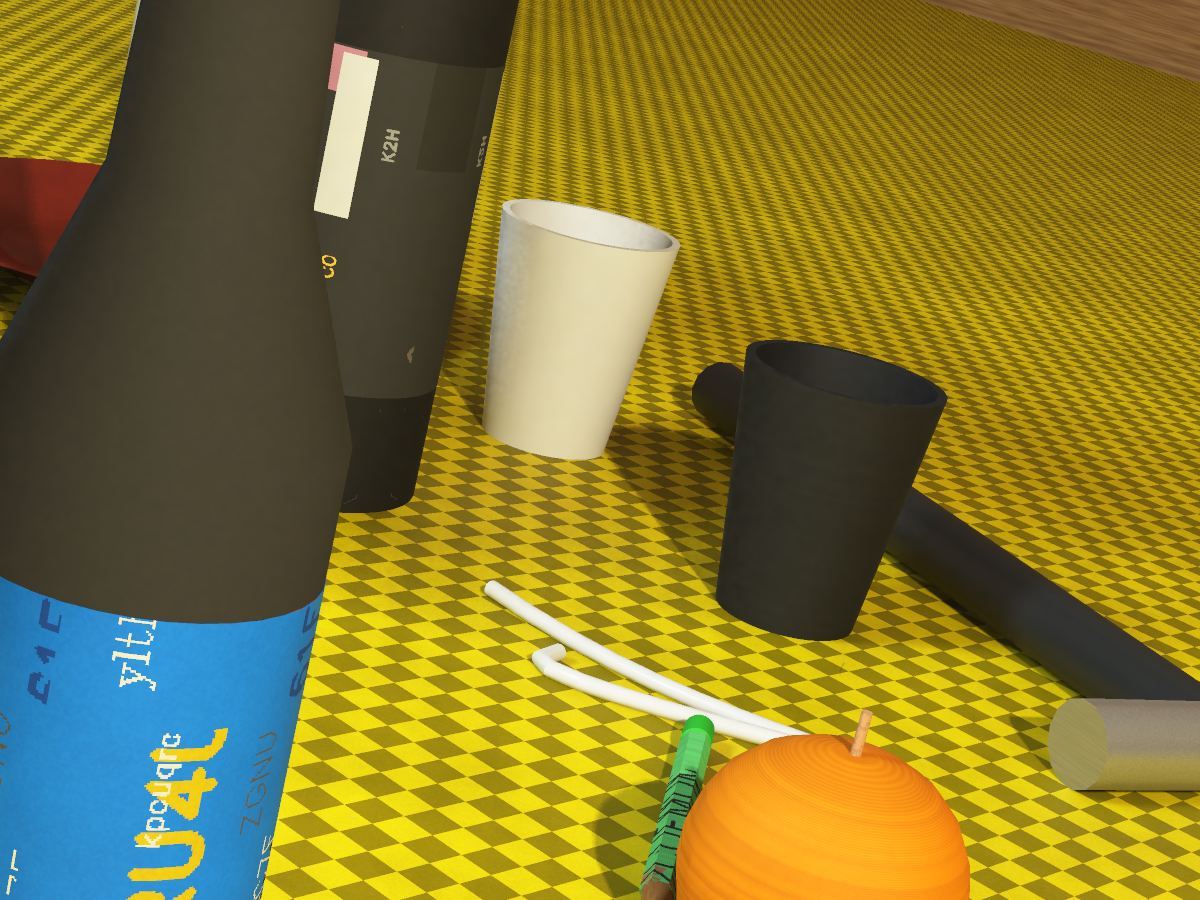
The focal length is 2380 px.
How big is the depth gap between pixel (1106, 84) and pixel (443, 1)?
2200 millimetres
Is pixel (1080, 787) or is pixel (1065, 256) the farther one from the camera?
pixel (1065, 256)
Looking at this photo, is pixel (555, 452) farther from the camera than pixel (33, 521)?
yep
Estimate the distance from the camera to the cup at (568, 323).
868 millimetres
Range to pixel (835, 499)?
740 millimetres
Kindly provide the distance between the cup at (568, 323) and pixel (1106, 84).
2194 millimetres
